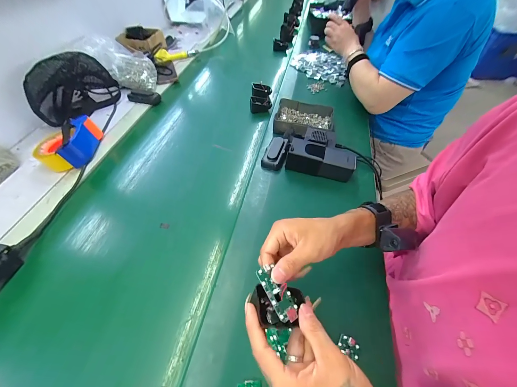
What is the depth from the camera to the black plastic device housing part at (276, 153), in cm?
57.4
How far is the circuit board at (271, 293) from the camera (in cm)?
25.2
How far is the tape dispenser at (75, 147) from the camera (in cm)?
57.5
